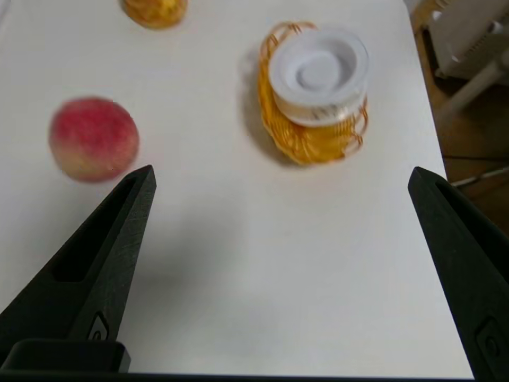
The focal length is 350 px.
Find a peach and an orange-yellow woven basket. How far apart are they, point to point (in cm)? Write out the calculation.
Peach: pixel (93, 139), depth ≈ 27.9 cm
Orange-yellow woven basket: pixel (307, 144), depth ≈ 35.5 cm
Difference across the image ≈ 18.6 cm
Depth difference = 35.5 - 27.9 = 7.6 cm
Total distance = √(difference across the image² + depth difference²) = √(18.6² + 7.6²) = 20.1 cm
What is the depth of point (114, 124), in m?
0.29
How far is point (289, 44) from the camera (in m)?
0.38
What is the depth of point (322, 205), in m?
0.38
